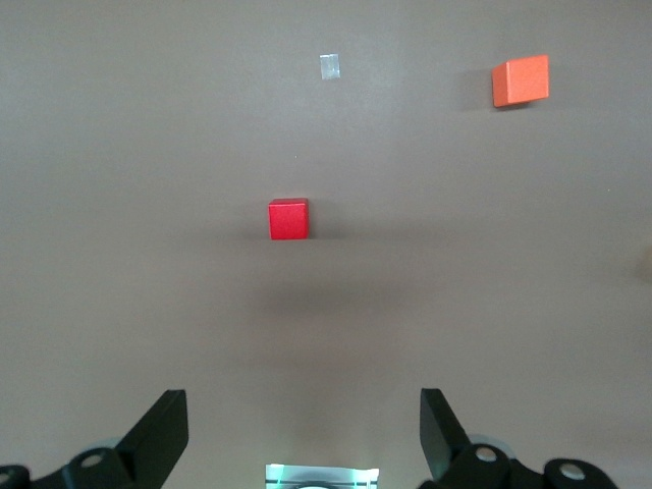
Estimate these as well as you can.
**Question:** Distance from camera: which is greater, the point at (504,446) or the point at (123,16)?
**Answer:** the point at (504,446)

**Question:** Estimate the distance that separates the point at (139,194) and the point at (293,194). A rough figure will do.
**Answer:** 224 mm

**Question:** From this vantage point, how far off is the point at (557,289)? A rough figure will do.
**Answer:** 587 mm

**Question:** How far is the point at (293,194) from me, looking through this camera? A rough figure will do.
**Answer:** 561 mm

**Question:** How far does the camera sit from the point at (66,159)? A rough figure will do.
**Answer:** 556 mm

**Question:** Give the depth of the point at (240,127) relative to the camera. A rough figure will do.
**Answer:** 540 mm

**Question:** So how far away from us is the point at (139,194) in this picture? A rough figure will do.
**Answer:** 566 mm

